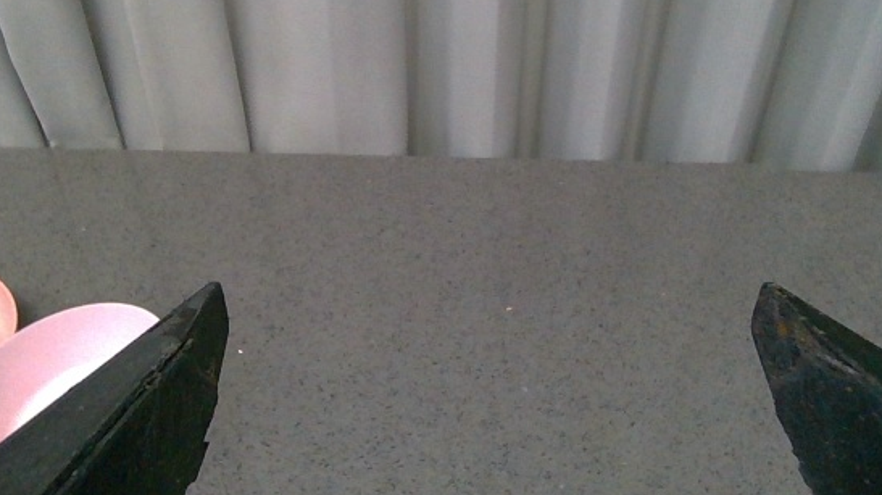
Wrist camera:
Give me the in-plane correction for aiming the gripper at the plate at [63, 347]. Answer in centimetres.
25 to the left and 26 down
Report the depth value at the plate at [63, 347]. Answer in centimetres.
43
